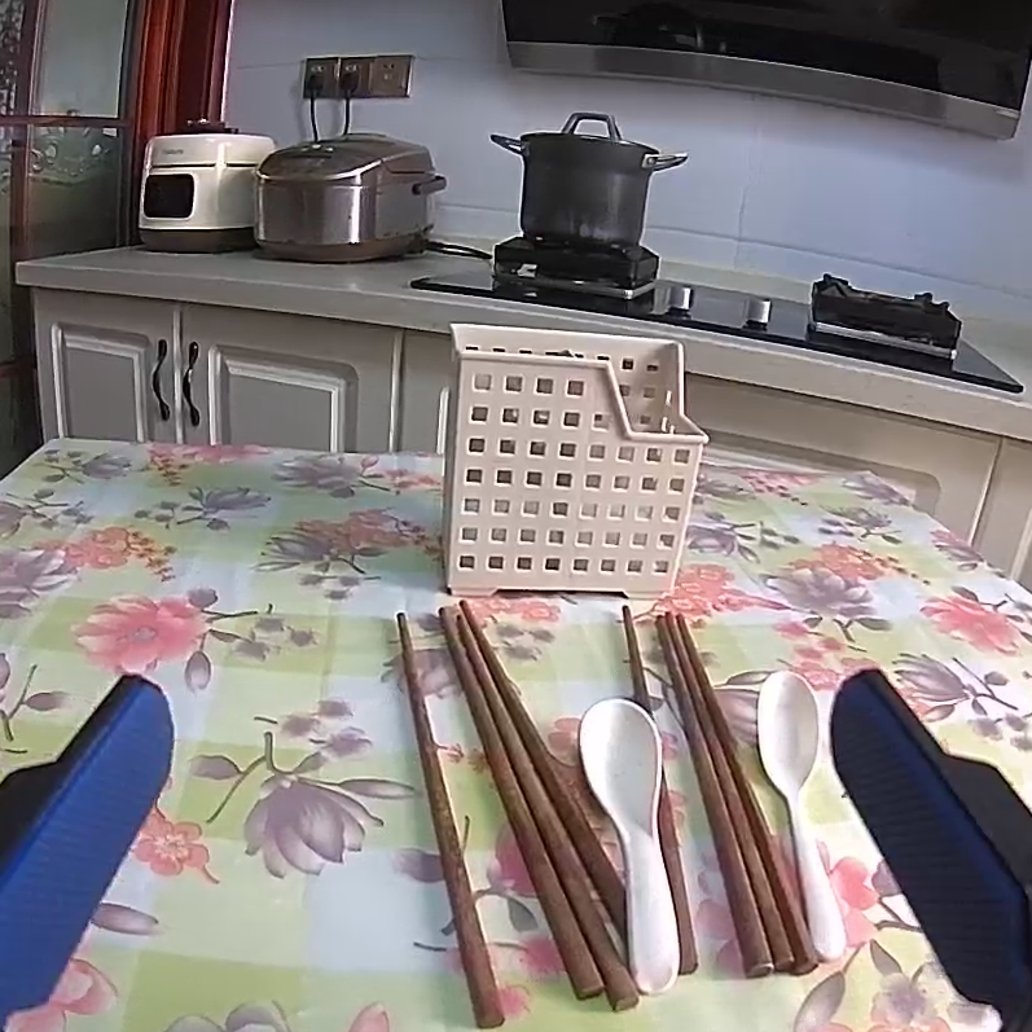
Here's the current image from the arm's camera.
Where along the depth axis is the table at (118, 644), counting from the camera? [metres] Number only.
0.378
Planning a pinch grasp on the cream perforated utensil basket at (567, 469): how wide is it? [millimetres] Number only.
145
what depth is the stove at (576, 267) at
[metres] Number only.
1.117
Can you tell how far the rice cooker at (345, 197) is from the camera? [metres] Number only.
1.215
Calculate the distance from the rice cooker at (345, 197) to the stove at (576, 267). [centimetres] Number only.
39.8
